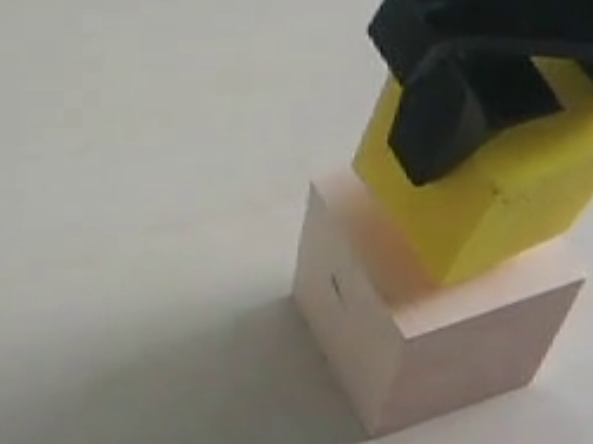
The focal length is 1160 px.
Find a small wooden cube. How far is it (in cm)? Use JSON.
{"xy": [416, 348], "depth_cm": 42.6}
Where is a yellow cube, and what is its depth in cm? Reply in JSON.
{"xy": [516, 194], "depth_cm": 37.6}
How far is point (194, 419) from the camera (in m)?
0.481
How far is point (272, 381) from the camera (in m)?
0.493
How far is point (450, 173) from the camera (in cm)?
38.0
